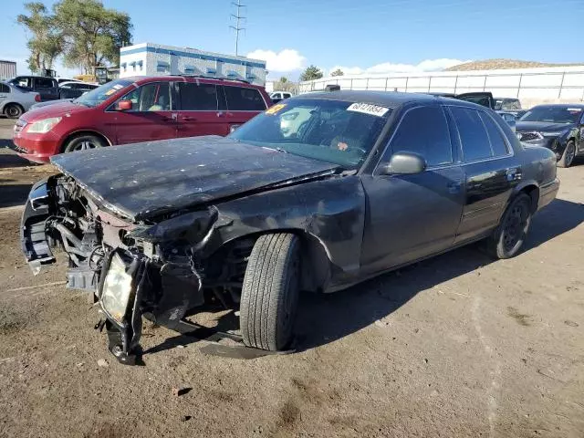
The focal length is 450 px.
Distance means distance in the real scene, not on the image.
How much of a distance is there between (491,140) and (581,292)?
1.68 m

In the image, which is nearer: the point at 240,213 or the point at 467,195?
the point at 240,213

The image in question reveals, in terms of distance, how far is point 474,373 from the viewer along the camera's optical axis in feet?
9.52

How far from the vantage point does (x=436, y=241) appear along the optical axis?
151 inches

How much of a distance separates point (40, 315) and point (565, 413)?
11.2 feet

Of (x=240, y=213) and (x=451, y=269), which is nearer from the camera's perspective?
(x=240, y=213)

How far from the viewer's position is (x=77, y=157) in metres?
3.48

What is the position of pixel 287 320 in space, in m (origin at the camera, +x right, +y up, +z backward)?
(-0.03, -0.63, -2.81)

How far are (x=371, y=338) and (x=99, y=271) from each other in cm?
187

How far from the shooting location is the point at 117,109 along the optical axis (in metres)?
7.59

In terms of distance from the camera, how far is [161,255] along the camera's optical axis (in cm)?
237

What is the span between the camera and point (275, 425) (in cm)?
232

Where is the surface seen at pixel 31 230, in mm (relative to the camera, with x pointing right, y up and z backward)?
(-1971, -86, -3414)

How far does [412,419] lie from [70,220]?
2.76m

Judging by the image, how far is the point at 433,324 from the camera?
3.49m

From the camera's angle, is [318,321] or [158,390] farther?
[318,321]

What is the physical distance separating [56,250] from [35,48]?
56.7 meters

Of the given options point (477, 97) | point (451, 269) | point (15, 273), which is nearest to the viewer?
point (15, 273)

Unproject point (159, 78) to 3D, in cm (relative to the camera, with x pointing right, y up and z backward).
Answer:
(-237, 252, -807)

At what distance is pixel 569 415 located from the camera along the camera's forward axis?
2549 mm

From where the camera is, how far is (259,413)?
2398 mm

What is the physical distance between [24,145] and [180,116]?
2.55 m

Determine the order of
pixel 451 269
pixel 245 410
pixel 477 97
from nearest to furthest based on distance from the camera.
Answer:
pixel 245 410 → pixel 451 269 → pixel 477 97
